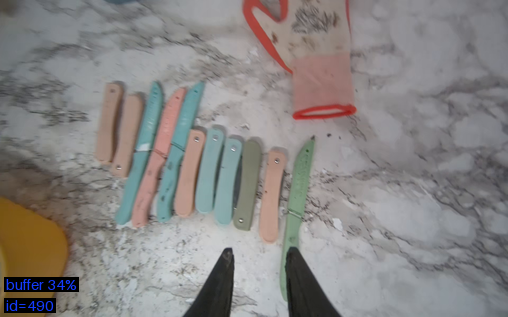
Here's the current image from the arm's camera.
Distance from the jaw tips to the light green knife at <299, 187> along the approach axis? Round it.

11 centimeters

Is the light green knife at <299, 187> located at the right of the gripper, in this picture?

yes

